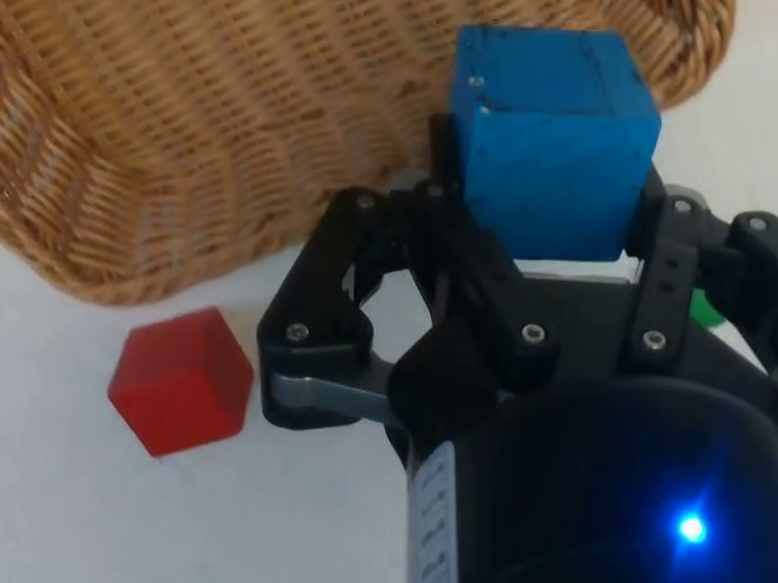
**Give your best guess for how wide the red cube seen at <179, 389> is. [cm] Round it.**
Around 7 centimeters across.

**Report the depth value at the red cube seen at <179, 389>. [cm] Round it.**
It's roughly 40 centimeters from the lens.

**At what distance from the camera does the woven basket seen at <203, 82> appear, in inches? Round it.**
Somewhere near 14 inches.

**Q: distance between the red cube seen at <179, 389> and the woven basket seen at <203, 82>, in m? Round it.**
Roughly 0.15 meters.

